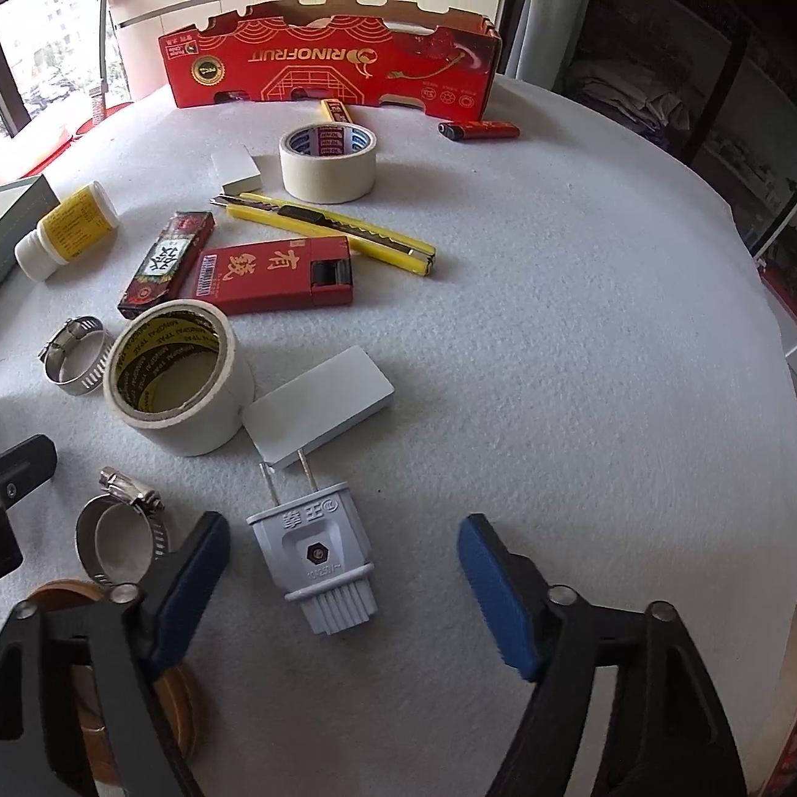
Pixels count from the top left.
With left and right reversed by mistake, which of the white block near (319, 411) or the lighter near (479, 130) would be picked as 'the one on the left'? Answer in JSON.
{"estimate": "the lighter"}

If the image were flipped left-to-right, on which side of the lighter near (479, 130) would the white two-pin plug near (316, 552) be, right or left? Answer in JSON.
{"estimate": "right"}

